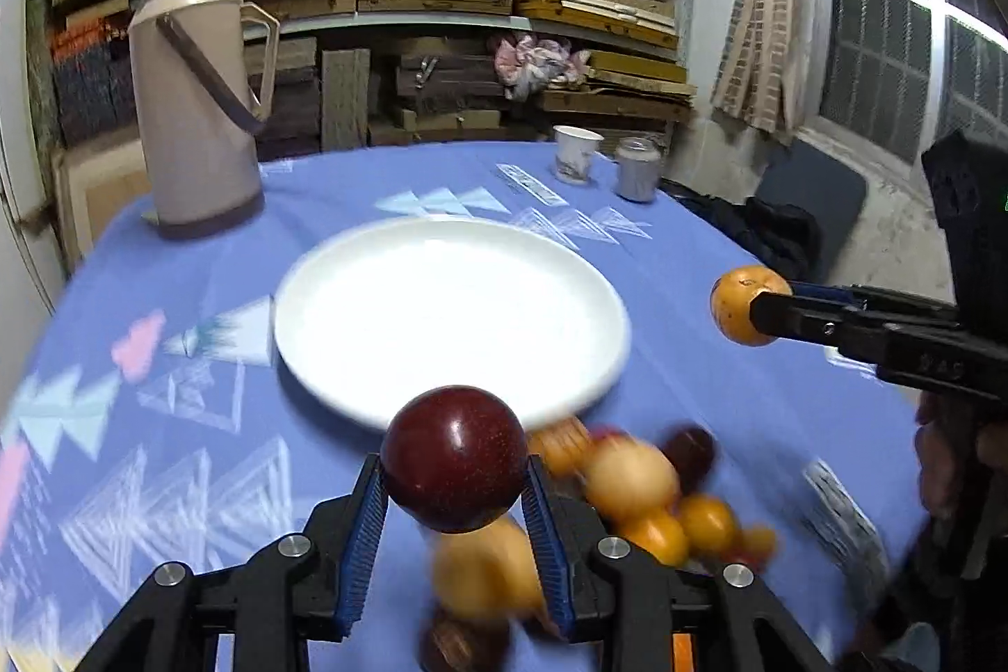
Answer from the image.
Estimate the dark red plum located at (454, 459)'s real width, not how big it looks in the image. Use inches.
Roughly 1.5 in.
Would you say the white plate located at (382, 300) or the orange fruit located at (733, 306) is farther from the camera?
The farther one is the white plate.
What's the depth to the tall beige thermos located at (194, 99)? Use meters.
The tall beige thermos located at (194, 99) sits about 0.347 m away.
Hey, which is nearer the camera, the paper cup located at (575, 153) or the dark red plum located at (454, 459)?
The dark red plum is in front.
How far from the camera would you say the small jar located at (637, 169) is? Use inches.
21.4 in from the camera.
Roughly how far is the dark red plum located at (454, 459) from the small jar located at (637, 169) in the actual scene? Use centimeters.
They're about 59.9 cm apart.
